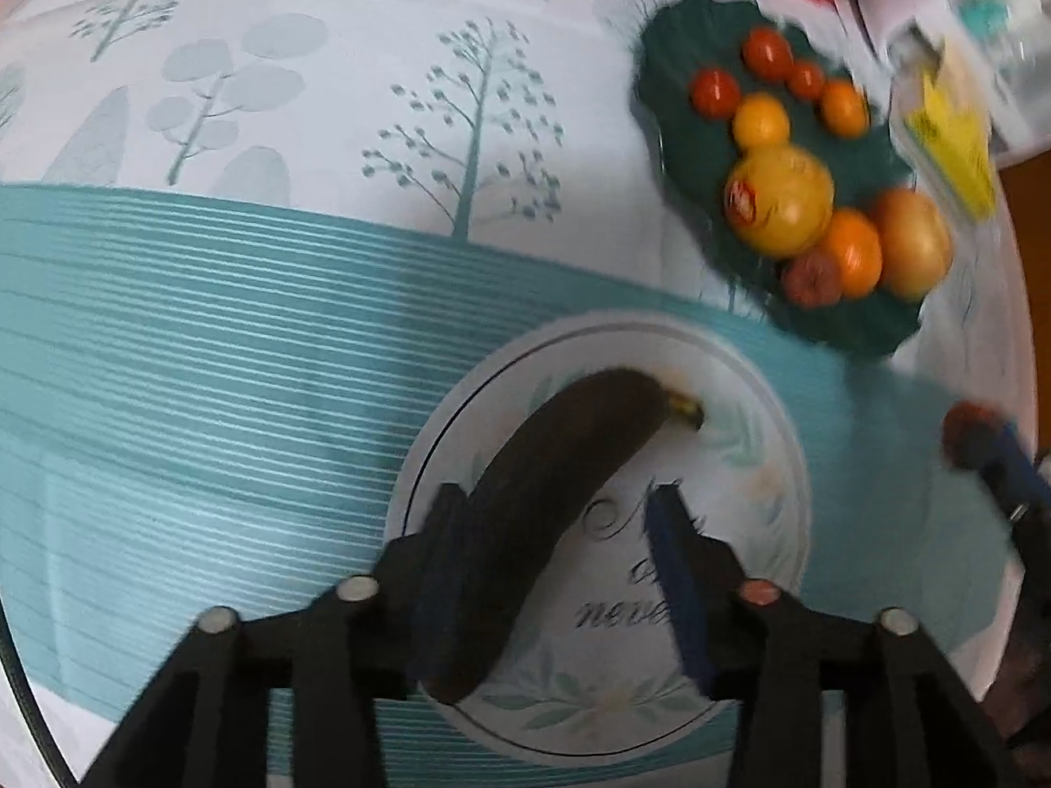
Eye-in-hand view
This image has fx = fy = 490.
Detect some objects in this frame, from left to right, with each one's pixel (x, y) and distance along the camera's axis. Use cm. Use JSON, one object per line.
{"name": "white round plate", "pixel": [588, 672], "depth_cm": 17.6}
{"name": "red cherry tomato", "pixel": [714, 93], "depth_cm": 20.8}
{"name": "yellow round fruit", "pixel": [760, 119], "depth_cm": 20.6}
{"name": "red cherry tomato", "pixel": [766, 52], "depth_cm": 22.9}
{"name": "yellow round fruit", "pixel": [779, 199], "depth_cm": 17.9}
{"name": "red cherry tomato", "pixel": [806, 80], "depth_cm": 24.4}
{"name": "orange fruit", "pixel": [845, 111], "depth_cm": 24.2}
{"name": "orange fruit", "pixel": [851, 239], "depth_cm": 20.9}

